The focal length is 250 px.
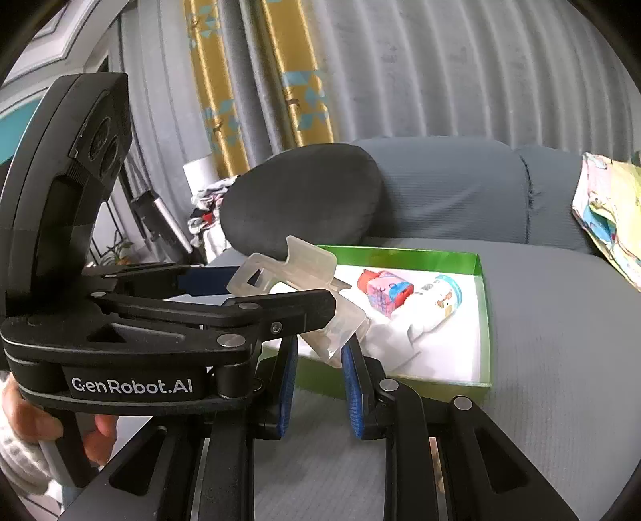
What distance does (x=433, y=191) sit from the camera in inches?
19.26

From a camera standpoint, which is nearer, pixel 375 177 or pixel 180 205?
pixel 375 177

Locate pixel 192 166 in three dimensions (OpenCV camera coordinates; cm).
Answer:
(-60.7, -51.7, 99.9)

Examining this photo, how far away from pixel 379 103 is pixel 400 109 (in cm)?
8.6

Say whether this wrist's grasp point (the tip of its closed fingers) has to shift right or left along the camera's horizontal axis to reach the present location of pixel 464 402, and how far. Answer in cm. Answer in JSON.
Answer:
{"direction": "right", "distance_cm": 4.6}

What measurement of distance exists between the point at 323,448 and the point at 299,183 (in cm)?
47.3

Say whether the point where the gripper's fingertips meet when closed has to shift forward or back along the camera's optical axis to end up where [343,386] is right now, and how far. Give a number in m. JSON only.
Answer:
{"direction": "forward", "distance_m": 0.089}

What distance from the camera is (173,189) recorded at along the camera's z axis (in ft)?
4.53

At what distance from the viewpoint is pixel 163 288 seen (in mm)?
123

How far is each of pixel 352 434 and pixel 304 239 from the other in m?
0.34

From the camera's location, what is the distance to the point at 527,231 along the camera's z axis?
416mm

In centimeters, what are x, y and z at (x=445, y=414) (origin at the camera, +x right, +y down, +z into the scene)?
(4.1, 4.5, 6.3)

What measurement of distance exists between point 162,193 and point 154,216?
1.536ft

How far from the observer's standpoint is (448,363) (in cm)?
24.1

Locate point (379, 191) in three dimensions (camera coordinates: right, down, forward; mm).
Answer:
(106, -143, 403)

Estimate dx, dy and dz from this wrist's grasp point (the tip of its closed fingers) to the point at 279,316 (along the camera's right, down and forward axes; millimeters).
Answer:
(-15, -22, -43)

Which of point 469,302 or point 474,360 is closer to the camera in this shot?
point 474,360

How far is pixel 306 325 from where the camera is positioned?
98 millimetres

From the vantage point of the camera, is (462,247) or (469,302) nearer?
(469,302)

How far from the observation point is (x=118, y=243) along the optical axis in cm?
175.6

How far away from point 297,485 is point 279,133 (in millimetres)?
1116

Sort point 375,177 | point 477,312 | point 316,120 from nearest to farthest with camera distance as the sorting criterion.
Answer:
point 477,312 < point 375,177 < point 316,120

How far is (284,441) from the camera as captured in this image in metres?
0.21

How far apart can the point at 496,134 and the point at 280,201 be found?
0.87 metres

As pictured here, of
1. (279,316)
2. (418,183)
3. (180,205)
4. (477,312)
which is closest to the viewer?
(279,316)

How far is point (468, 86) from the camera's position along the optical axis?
1.941 feet

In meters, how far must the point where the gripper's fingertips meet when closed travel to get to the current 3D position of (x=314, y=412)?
0.15
